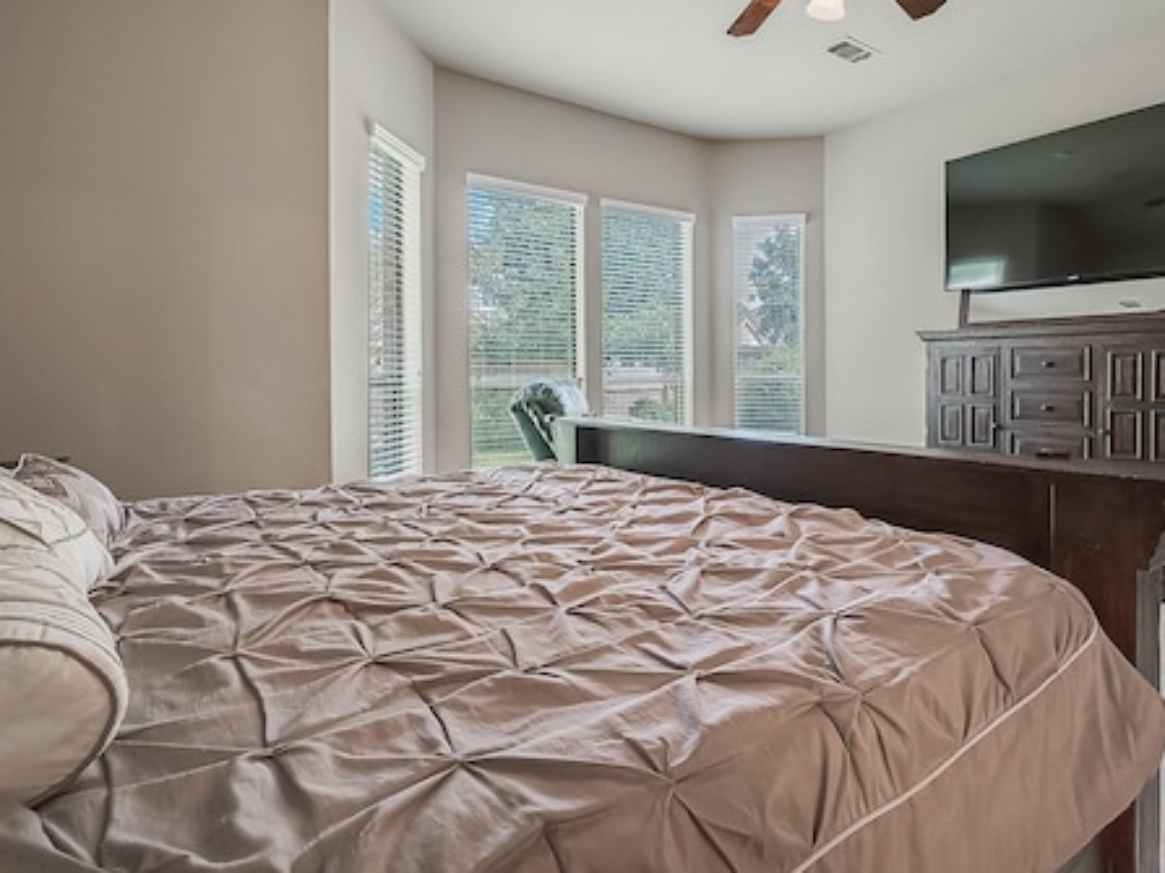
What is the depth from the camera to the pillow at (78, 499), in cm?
155.6
